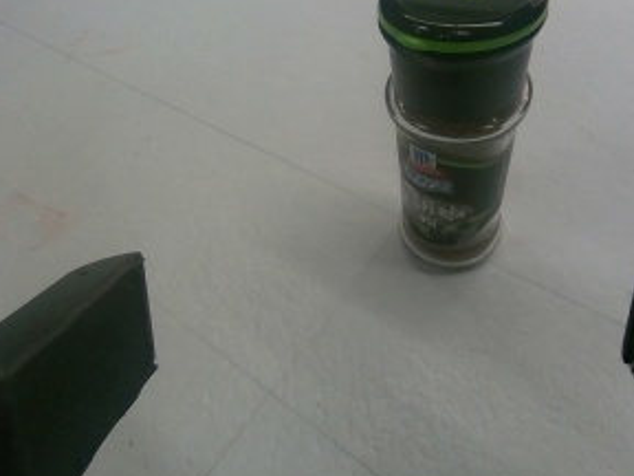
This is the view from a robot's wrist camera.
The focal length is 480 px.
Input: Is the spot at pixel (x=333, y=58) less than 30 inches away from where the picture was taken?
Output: yes
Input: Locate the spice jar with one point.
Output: (x=456, y=117)
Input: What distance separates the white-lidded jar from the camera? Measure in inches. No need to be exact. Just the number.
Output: not in this picture
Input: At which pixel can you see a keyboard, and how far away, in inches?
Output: keyboard not visible
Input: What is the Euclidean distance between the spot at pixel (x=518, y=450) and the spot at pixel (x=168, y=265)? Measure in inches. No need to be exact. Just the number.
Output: 6
